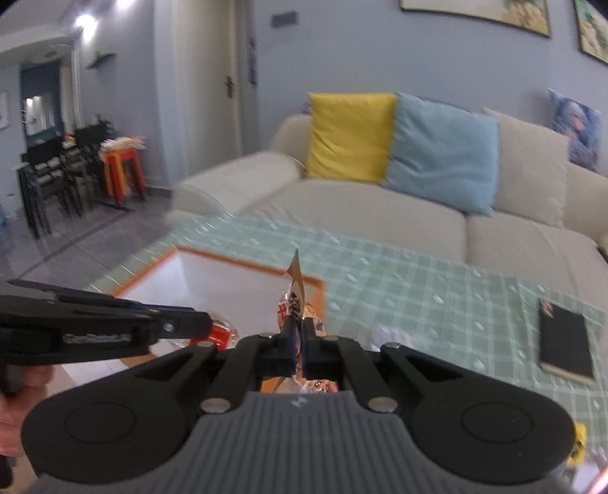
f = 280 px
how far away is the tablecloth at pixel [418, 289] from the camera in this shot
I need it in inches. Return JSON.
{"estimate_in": 21.9}
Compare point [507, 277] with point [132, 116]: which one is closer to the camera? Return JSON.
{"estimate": "point [507, 277]"}
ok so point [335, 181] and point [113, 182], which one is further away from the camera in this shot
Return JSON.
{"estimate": "point [113, 182]"}
